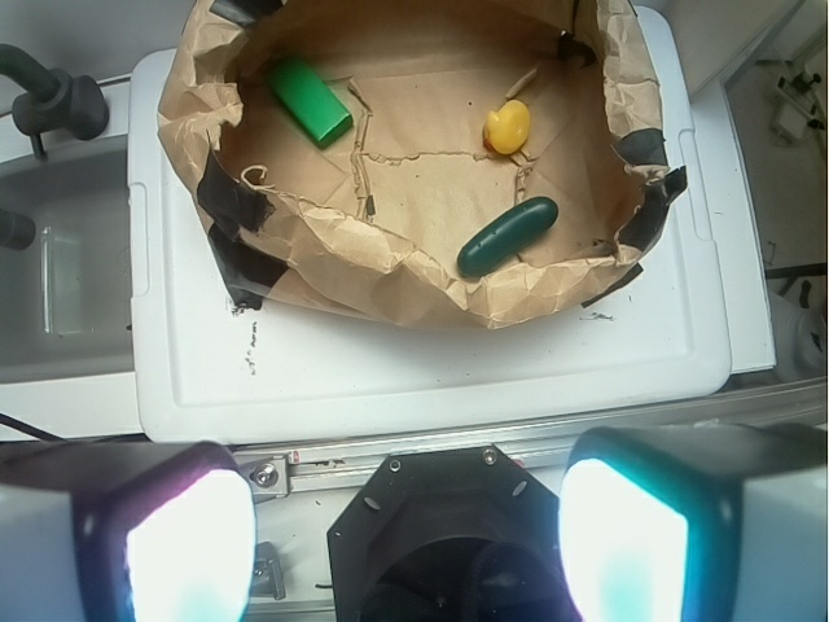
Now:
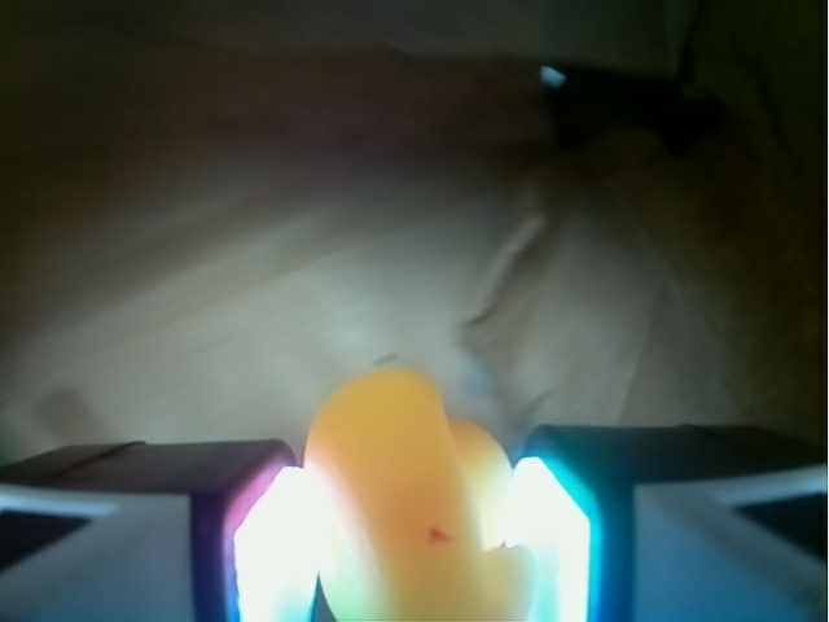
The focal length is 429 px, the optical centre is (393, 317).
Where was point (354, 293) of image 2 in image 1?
[470, 84]
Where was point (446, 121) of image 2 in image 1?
[521, 35]
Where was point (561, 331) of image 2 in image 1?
[534, 118]
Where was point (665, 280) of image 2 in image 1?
[575, 112]
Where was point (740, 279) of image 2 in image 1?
[599, 116]
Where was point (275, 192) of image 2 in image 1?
[455, 41]
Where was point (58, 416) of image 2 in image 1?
[356, 93]
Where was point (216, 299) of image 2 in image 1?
[423, 72]
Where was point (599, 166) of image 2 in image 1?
[567, 66]
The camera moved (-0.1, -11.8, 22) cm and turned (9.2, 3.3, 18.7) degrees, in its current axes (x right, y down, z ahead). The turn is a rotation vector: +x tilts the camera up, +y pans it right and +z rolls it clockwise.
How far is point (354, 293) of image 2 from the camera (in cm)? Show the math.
Match in image 1: (470, 84)
Lens distortion: small
Without the rotation = (470, 84) rotated by (-9.2, -3.3, -18.7) degrees = (379, 159)
Shift in y = 159 - 293 = -134 px
Pixels from centre = 159 - 317 = -158 px
Depth = (focal length * move down - pixels from centre * move ahead) / shift = (429 * (-11.8) - (-158) * 22) / (-134) = (-5062.2 - (-3476)) / (-134) = -1586.2 / (-134) = 11.8 cm
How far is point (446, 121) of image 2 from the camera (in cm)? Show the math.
Match in image 1: (521, 35)
Lens distortion: too large to triangulate
Depth by eye ~ 10.7 cm
